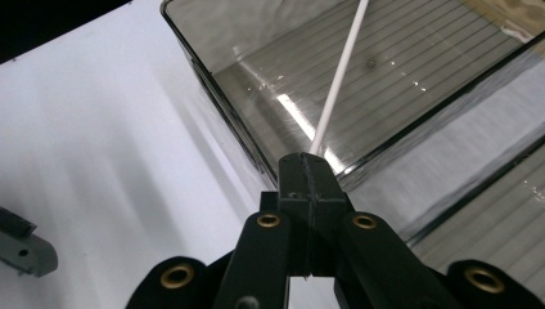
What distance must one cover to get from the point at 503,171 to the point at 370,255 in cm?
18.8

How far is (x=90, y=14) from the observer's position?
30.1 centimetres

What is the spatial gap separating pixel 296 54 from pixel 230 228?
0.157 meters

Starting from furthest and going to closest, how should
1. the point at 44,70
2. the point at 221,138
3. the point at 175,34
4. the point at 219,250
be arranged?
the point at 44,70
the point at 221,138
the point at 219,250
the point at 175,34

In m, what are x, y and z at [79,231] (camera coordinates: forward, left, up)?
(0.206, 0.143, -0.057)

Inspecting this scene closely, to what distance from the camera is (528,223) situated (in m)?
0.177

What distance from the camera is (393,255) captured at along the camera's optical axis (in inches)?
2.43

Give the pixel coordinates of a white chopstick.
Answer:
(341, 77)

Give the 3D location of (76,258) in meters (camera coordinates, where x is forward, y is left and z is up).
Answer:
(0.198, 0.140, -0.074)

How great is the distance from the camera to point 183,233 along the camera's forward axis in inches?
7.75

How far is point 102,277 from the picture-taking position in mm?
191

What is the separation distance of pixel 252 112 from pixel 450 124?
5.96 inches

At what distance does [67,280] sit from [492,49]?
371mm

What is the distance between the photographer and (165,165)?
0.219 metres

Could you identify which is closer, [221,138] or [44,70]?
[221,138]

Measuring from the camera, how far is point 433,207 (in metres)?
0.186

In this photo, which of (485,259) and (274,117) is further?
(274,117)

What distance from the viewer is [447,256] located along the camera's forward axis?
6.83 inches
